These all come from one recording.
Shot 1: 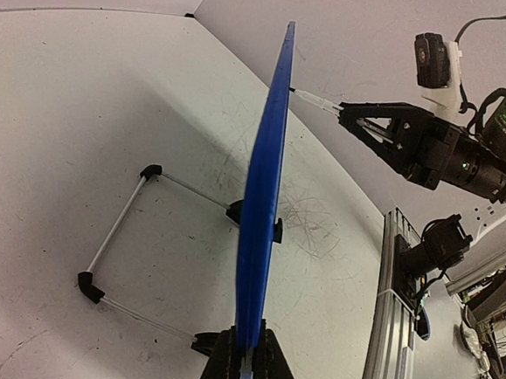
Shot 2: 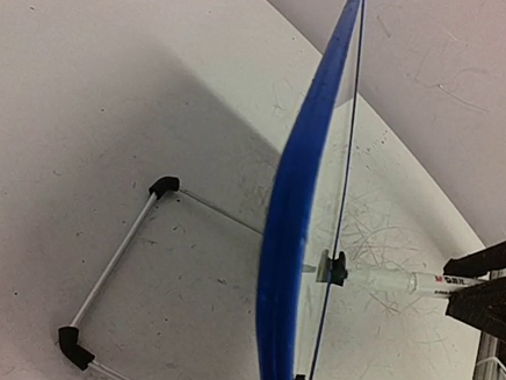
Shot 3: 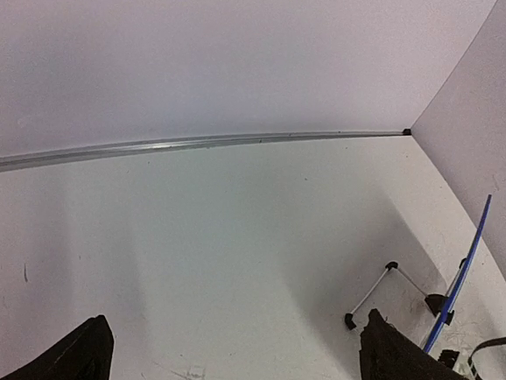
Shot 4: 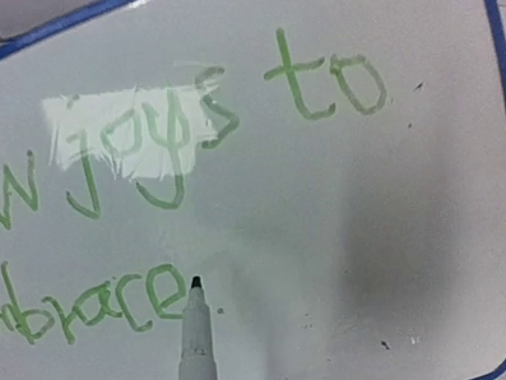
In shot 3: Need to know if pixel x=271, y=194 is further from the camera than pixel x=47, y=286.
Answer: Yes
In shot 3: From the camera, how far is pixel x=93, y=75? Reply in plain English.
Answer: About 38.0 centimetres from the camera.
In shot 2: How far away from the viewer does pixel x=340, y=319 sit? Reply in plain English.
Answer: 32.2 centimetres from the camera.
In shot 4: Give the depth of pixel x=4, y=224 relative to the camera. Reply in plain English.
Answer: 17.0 centimetres or so.
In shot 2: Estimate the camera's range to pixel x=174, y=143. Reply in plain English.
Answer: Close to 33.7 centimetres.
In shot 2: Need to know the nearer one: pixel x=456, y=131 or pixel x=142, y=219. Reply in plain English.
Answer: pixel x=142, y=219
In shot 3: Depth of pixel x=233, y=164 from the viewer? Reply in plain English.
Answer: It's about 53.0 centimetres away.
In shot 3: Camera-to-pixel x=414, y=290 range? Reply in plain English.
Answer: The depth is 46.9 centimetres.
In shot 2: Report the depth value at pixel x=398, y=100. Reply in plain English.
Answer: Roughly 65.6 centimetres from the viewpoint.
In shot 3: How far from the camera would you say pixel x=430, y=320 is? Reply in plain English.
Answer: The camera is 43.8 centimetres from pixel x=430, y=320.
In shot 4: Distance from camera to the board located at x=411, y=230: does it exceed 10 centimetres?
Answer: Yes
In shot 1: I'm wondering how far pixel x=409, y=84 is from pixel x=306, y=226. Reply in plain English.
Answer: They're about 41.7 centimetres apart.
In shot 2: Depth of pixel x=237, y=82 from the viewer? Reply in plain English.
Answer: About 45.6 centimetres.
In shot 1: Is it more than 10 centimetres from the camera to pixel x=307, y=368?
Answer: Yes
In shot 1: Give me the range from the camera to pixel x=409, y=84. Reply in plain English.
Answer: It's roughly 57.0 centimetres from the lens.
